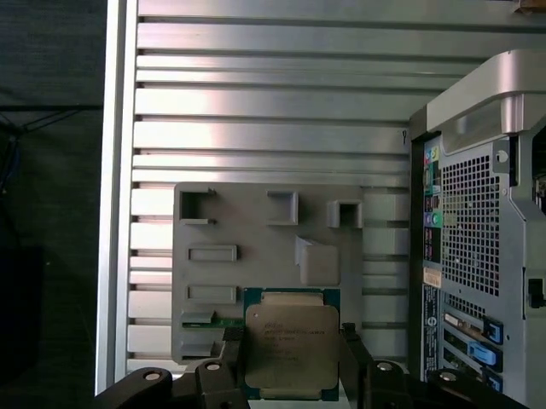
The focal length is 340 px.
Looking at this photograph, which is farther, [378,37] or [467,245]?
[378,37]

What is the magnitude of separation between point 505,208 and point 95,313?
1.335m

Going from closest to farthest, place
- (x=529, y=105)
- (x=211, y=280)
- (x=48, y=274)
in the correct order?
(x=529, y=105) → (x=211, y=280) → (x=48, y=274)

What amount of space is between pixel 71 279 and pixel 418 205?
49.96 inches

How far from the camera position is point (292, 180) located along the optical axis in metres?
0.400

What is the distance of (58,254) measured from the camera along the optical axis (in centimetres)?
123.8

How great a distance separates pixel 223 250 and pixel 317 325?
239 millimetres

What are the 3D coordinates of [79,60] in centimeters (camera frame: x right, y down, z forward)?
(-72.9, -56.1, 127.5)

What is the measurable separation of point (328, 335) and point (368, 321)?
269 mm

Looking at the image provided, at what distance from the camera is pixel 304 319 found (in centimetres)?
15.3

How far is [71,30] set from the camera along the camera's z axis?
1.279 m

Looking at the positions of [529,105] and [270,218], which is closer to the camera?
[529,105]

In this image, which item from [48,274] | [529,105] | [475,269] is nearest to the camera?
[529,105]

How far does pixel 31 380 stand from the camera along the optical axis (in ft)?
4.009

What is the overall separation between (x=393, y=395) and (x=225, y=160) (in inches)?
13.28

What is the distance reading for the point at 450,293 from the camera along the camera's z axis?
0.322 m

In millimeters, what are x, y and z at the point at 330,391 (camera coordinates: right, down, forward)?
(27, 84, 154)

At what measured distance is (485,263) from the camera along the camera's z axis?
27.0cm

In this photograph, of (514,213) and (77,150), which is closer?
(514,213)

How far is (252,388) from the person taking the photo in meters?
0.152

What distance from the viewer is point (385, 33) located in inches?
15.99

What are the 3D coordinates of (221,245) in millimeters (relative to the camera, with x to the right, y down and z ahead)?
(-56, 42, 378)

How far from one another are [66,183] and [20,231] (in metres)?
0.243
